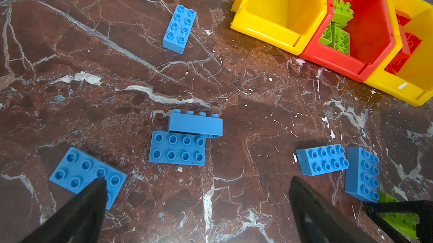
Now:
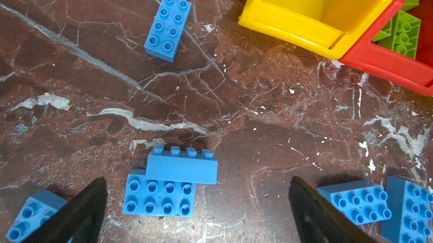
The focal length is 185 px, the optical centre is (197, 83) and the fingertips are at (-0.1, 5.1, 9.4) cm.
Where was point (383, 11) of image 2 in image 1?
[322, 20]
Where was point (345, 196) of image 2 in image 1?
[315, 150]
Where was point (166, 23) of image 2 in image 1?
[179, 24]
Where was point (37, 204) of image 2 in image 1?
[78, 151]
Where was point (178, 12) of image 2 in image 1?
[188, 17]
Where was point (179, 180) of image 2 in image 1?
[195, 131]
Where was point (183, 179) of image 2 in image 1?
[198, 130]
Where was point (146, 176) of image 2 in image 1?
[169, 129]
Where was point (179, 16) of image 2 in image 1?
[188, 20]
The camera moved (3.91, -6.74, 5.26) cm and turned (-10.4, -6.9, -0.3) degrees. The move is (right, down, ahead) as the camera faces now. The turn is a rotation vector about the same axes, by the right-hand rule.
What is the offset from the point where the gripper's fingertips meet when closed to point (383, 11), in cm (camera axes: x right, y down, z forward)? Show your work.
Match in image 1: (322, 20)
Lens distortion: small
Without the rotation = (322, 20) rotated by (10.4, 6.9, 0.3) degrees = (372, -29)
Parallax in y = -29 - 11 = -40 px
Pixels from centre = -29 - 83 = -112 px
Depth = (focal length * move down - pixels from centre * move ahead) / parallax = (185 * (-6.74) - (-112) * 5.26) / (-40) = (-1246.9 - (-589.12)) / (-40) = -657.78 / (-40) = 16.4 cm
Right of the camera ~ 16.6 cm
Down from the camera ~ -6.1 cm
Offset = (right, down, depth) - fingertips = (16.6, -6.1, 16.4) - (-0.1, 5.1, 9.4) = (16.7, -11.2, 7.0) cm
Between the fingers? no
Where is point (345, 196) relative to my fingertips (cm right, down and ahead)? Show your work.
Match in image 1: (315, 150)
Lens distortion: small
Without the rotation = (315, 150) rotated by (10.4, 6.9, 0.3) degrees = (342, 119)
Parallax in y = 119 - 196 = -77 px
Pixels from centre = 119 - 83 = 36 px
Depth = (focal length * move down - pixels from centre * move ahead) / parallax = (185 * (-6.74) - 36 * 5.26) / (-77) = (-1246.9 - 189.36) / (-77) = -1436.26 / (-77) = 18.7 cm
Right of the camera ~ 15.0 cm
Down from the camera ~ 10.7 cm
Offset = (right, down, depth) - fingertips = (15.0, 10.7, 18.7) - (-0.1, 5.1, 9.4) = (15.1, 5.6, 9.3) cm
Between the fingers? no
